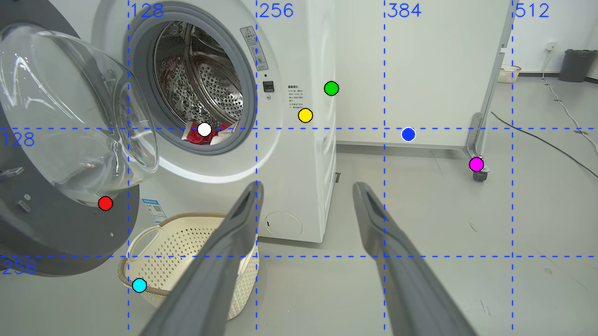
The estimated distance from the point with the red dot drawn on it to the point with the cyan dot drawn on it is 18.3 centimetres.
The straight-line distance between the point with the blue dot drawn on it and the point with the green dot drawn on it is 50.7 centimetres.
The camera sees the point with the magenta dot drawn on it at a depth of 92.6 centimetres.
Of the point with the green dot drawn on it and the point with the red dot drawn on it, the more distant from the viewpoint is the point with the green dot drawn on it.
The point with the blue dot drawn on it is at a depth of 103.0 centimetres.
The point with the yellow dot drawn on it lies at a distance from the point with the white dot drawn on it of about 31.7 centimetres.
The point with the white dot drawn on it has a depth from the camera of 63.4 centimetres.
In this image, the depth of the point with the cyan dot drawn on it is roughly 45.0 centimetres.
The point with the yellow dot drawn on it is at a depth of 46.7 centimetres.
